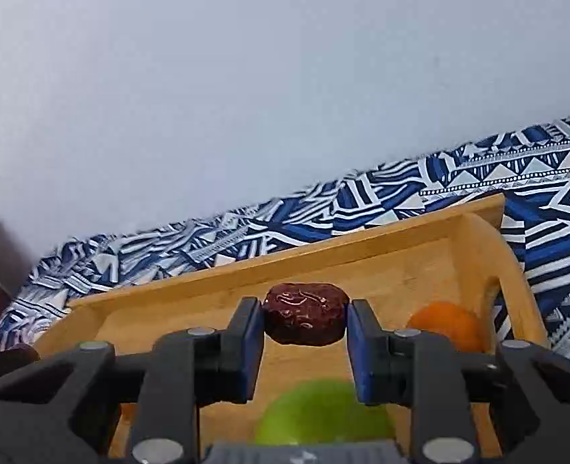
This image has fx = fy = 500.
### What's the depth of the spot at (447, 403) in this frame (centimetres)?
Estimated at 7.1cm.

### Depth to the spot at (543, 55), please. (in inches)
Roughly 17.5in.

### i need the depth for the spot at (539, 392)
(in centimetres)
Depth: 7.0cm.

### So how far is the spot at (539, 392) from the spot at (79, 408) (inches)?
roughly 2.9in

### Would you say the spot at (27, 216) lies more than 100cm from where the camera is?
no

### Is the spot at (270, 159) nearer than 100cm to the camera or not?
yes

